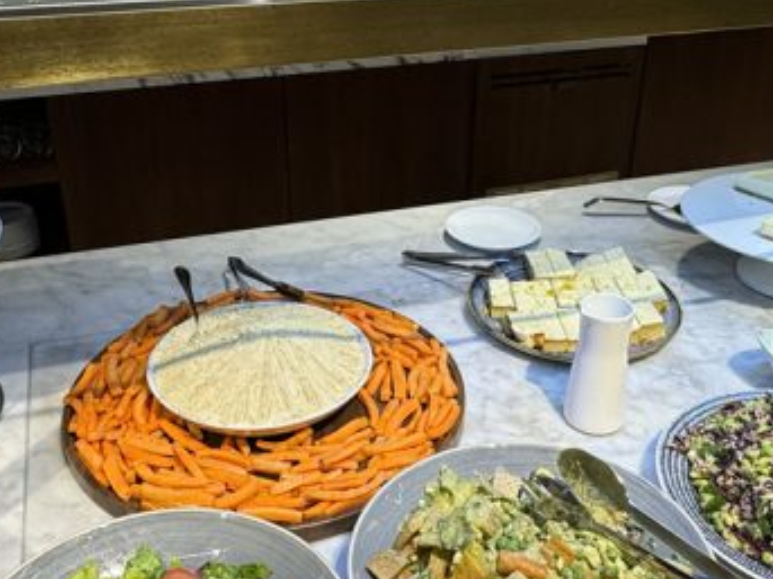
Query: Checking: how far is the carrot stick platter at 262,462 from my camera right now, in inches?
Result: 38.2 in.
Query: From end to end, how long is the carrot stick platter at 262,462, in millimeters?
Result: 362 mm.
